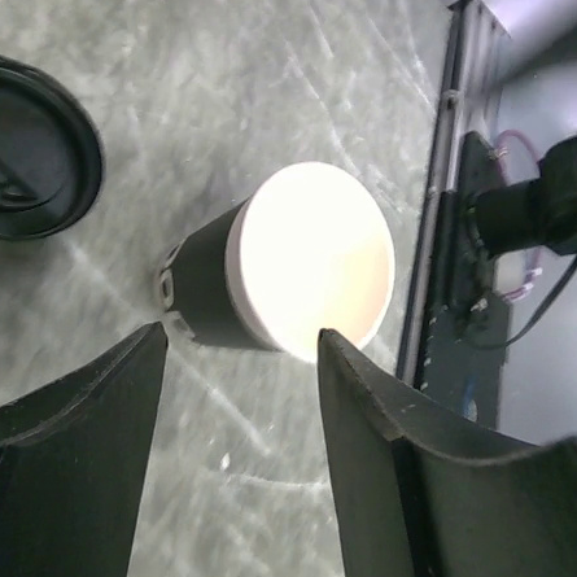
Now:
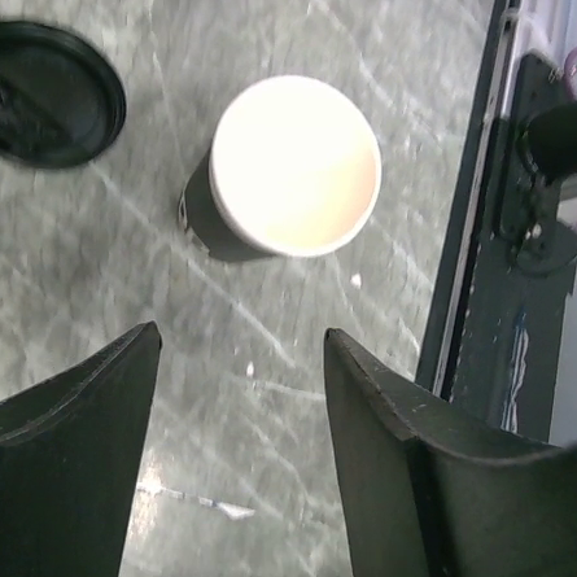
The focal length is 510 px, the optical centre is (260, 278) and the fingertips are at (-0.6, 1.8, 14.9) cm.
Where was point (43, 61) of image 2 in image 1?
[6, 106]
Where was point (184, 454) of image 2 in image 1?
[154, 569]
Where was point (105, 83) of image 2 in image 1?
[78, 138]
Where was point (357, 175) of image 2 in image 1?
[375, 266]
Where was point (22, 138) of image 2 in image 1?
out of view
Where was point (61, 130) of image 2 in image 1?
[25, 188]
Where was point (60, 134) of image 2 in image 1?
[23, 193]
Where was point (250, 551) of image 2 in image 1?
out of view
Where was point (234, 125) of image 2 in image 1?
[260, 213]
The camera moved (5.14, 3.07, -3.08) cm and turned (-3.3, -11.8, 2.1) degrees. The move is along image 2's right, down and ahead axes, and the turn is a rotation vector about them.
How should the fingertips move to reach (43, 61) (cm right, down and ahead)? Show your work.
In image 1: (6, 106)
Lens distortion: small
Corrected for the turn = (6, 106) rotated by (3.3, 11.8, -2.1) degrees = (117, 94)
Shift in x = 117 − 43 = 74 px
Pixels from centre = 117 − 260 = -143 px
Depth = (focal length × move right − pixels from centre × move ahead) / shift = (510 × 5.14 − (-143) × (-3.08)) / 74 = (2621.4 − 440.44) / 74 = 2180.96 / 74 = 29.5 cm
Right of the camera ≈ -12.7 cm
Down from the camera ≈ -12.7 cm
Offset = (right, down, depth) − fingertips = (-12.7, -12.7, 29.5) − (-0.6, 1.8, 14.9) = (-12.1, -14.5, 14.6) cm
If I closed now, would that point be between the fingertips? no
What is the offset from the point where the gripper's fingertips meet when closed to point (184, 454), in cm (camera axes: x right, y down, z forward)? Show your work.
In image 1: (154, 569)
Lens distortion: small
Corrected for the turn = (154, 569) rotated by (3.3, 11.8, -2.1) degrees = (272, 528)
Shift in x = 272 − 184 = 88 px
Pixels from centre = 272 − 260 = 12 px
Depth = (focal length × move right − pixels from centre × move ahead) / shift = (510 × 5.14 − 12 × (-3.08)) / 88 = (2621.4 − (-36.96)) / 88 = 2658.36 / 88 = 30.2 cm
Right of the camera = (x − centre x) × depth / focal length = (184 − 260) × 30.2 / 510 = -4.5 cm
Down from the camera = (y − centre y) × depth / focal length = (454 − 278) × 30.2 / 510 = 10.4 cm
Offset = (right, down, depth) − fingertips = (-4.5, 10.4, 30.2) − (-0.6, 1.8, 14.9) = (-3.9, 8.6, 15.3) cm
If I closed now, would that point be between the fingertips? no
